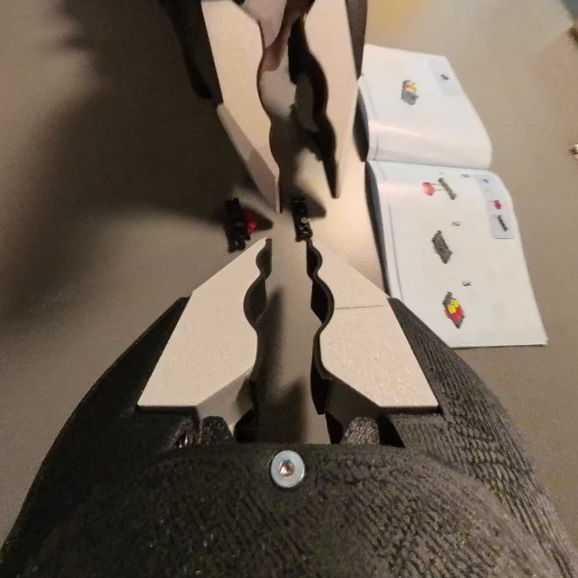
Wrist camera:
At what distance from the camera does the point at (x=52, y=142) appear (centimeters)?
17.1 cm, roughly.
